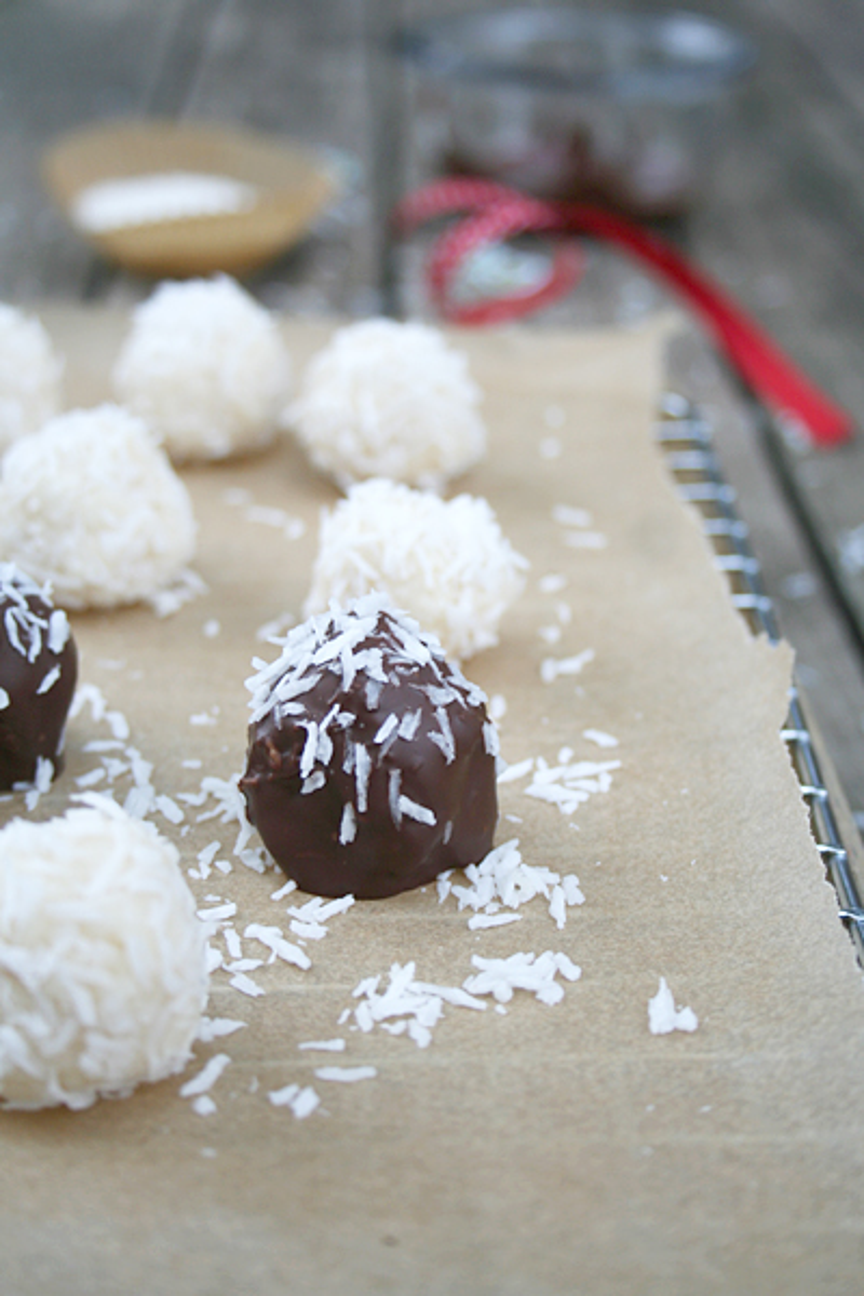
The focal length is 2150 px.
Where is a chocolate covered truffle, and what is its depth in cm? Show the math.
Location: (368, 757)
Endpoints: (340, 610), (394, 893)
Span in the image = √((394 - 340)² + (893 - 610)²) = 288 px
Physical span ≈ 3.8 cm
Distance = focal length × physical span / span in the image = 2150 × 3.8 / 288 = 28.4 cm
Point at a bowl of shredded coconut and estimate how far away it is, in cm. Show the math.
Location: (186, 195)
Endpoints: (46, 184), (329, 201)
Span in the image = √((329 - 46)² + (201 - 184)²) = 284 px
Physical span ≈ 6.4 cm
Distance = focal length × physical span / span in the image = 2150 × 6.4 / 284 = 48.5 cm
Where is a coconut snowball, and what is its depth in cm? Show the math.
Location: (420, 560)
Endpoints: (320, 528), (517, 595)
Span in the image = √((517 - 320)² + (595 - 528)²) = 208 px
Physical span ≈ 3.2 cm
Distance = focal length × physical span / span in the image = 2150 × 3.2 / 208 = 33.1 cm
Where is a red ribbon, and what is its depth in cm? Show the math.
Location: (564, 275)
Endpoints: (413, 193), (849, 422)
Span in the image = √((849 - 413)² + (422 - 193)²) = 492 px
Physical span ≈ 11.1 cm
Distance = focal length × physical span / span in the image = 2150 × 11.1 / 492 = 48.5 cm
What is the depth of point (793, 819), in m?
0.297
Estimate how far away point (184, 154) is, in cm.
49.8
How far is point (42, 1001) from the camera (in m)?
0.251
